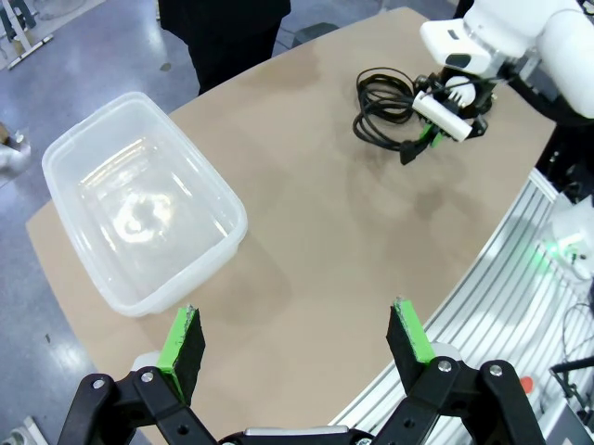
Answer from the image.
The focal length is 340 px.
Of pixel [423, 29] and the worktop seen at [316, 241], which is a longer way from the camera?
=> Looking at pixel [423, 29] and the worktop seen at [316, 241], the one further back is the worktop seen at [316, 241].
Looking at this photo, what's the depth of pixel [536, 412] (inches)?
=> Looking through the camera, pixel [536, 412] is about 21.7in away.
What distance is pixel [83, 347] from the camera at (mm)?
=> The z-distance from the camera to pixel [83, 347] is 423mm.
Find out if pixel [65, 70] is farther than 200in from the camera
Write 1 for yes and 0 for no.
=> 0
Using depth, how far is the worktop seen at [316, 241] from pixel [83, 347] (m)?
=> A straight line from the worktop seen at [316, 241] to pixel [83, 347] would be 0.406m long.
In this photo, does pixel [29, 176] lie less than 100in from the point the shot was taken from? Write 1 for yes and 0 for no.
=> 1
